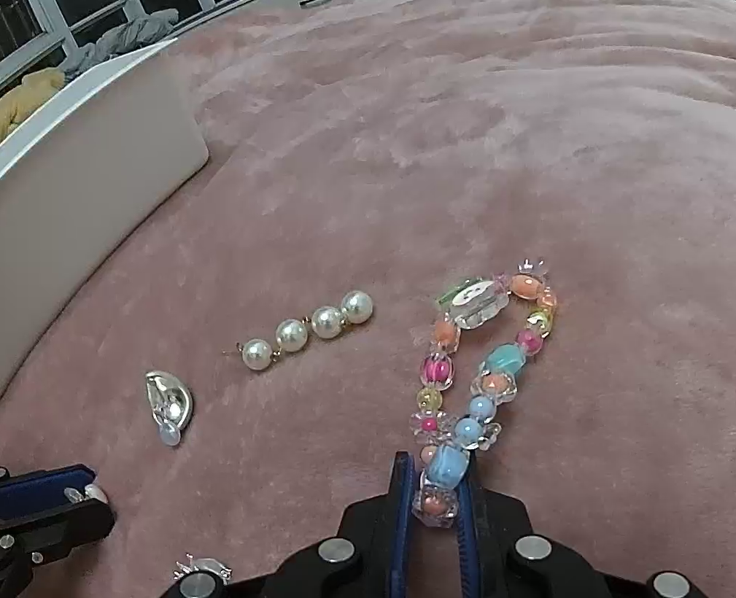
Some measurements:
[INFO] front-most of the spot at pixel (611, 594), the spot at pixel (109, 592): The spot at pixel (611, 594)
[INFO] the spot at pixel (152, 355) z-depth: 18.9 centimetres
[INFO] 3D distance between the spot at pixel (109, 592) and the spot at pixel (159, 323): 12.4 centimetres
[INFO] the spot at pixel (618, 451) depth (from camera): 9.9 centimetres
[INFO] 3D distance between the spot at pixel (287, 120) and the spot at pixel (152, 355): 19.8 centimetres
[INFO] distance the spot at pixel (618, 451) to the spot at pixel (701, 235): 9.2 centimetres
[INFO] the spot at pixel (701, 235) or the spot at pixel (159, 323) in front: The spot at pixel (701, 235)
